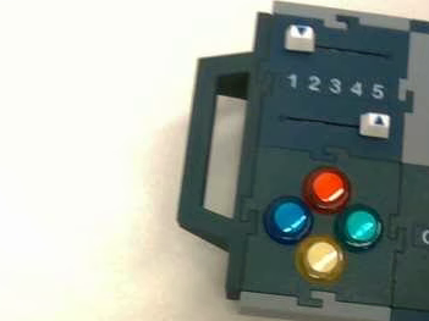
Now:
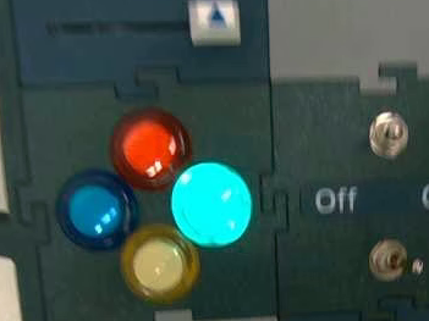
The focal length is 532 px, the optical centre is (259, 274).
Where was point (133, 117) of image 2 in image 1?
[319, 170]
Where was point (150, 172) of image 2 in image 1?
[325, 202]
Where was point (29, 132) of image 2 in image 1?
[257, 169]
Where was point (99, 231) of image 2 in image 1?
[288, 232]
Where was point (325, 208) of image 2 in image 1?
[428, 242]
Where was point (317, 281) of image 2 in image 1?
[419, 288]
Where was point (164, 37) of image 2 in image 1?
[344, 130]
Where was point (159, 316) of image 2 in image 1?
[314, 294]
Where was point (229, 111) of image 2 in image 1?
[375, 176]
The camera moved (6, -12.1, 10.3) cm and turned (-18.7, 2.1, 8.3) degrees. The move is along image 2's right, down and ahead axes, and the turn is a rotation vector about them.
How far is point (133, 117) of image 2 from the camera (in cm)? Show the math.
Same point in image 1: (319, 170)
Lens distortion: small
With the camera's turn undone = (319, 170) rotated by (18.7, -2.1, -8.3) degrees = (274, -37)
Disparity in y = -37 - 117 = -154 px
Pixels from centre = -37 - 274 = -311 px
Depth = (focal length * move down - pixels from centre * move ahead) / disparity = (532 * (-12.1) - (-311) * 10.3) / (-154) = (-6437.2 - (-3203.3)) / (-154) = -3233.9 / (-154) = 21.0 cm
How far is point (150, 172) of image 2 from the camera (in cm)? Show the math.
Same point in image 1: (325, 202)
Lens distortion: small
With the camera's turn undone = (325, 202) rotated by (18.7, -2.1, -8.3) degrees = (285, 2)
Disparity in y = 2 - 172 = -170 px
Pixels from centre = 2 - 274 = -272 px
Depth = (focal length * move down - pixels from centre * move ahead) / disparity = (532 * (-12.1) - (-272) * 10.3) / (-170) = (-6437.2 - (-2801.6)) / (-170) = -3635.6 / (-170) = 21.4 cm
